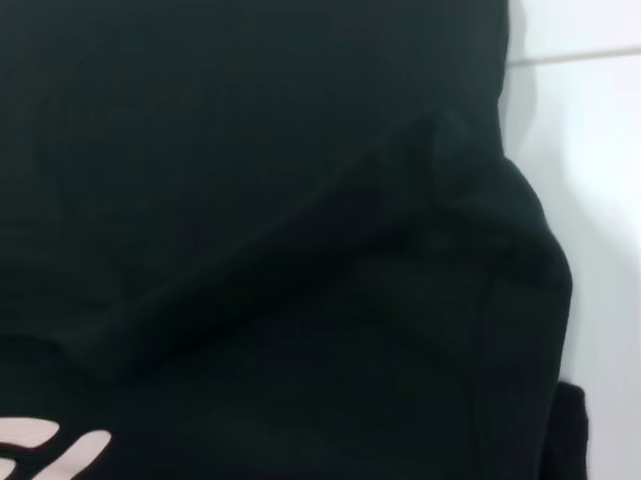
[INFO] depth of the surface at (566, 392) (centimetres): 23
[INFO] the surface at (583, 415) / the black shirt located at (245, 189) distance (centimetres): 18
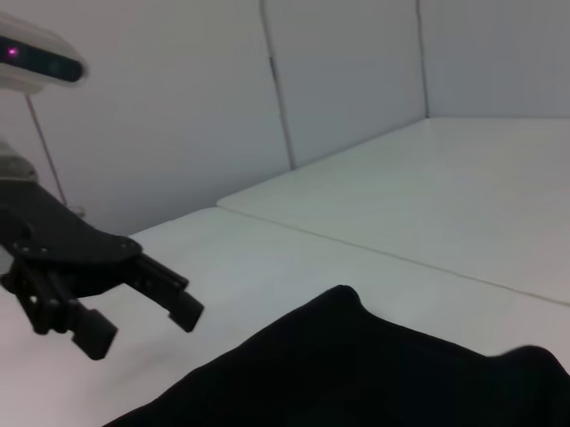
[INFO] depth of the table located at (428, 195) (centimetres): 75
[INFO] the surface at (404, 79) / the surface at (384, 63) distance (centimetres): 7
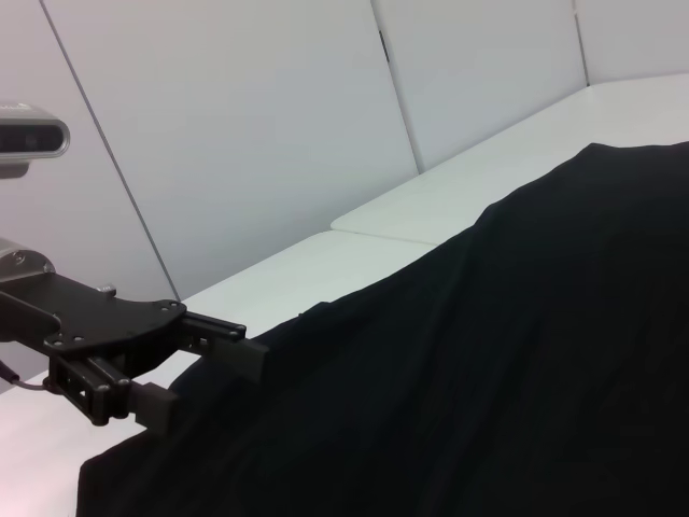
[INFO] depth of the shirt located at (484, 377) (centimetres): 42
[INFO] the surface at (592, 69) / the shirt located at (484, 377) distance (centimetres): 89
